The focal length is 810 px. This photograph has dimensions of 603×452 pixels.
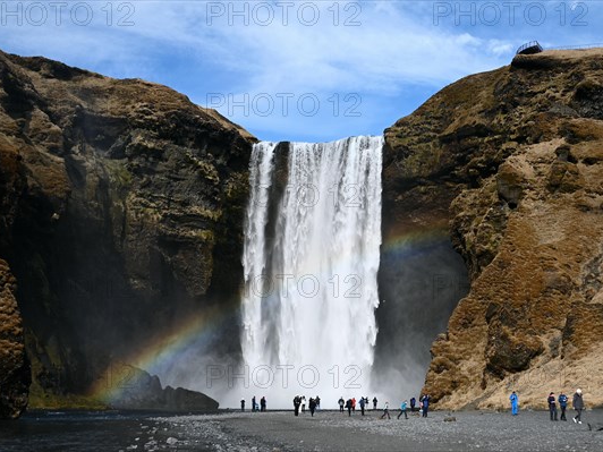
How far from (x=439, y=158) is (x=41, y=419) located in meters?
40.0

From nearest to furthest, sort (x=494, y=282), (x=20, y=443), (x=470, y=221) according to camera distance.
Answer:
(x=20, y=443)
(x=494, y=282)
(x=470, y=221)

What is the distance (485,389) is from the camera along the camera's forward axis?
46270 mm

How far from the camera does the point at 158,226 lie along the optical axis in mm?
78287

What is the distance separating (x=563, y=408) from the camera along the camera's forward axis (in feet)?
109

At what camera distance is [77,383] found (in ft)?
229

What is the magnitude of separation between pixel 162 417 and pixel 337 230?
31.0 m

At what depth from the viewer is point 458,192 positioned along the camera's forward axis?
232 ft

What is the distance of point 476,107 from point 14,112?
4164cm

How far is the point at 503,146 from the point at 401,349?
20387 millimetres

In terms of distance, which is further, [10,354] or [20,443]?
[10,354]

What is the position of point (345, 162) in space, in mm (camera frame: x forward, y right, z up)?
(79181, 4280, 6222)

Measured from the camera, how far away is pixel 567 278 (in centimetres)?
4764

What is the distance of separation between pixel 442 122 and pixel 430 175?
5.78 meters

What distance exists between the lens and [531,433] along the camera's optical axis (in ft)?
89.1

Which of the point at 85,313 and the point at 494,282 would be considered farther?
the point at 85,313

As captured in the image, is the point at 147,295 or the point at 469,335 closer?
the point at 469,335

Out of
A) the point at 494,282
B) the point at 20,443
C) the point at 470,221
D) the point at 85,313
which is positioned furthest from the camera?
the point at 85,313

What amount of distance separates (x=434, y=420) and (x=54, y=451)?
17.8m

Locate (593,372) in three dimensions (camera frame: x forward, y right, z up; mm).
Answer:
(39786, 14461, -7245)

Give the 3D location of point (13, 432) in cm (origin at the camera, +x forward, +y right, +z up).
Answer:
(3736, -1323, -946)

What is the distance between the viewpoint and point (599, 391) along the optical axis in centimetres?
3814

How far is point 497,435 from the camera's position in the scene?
2675 centimetres
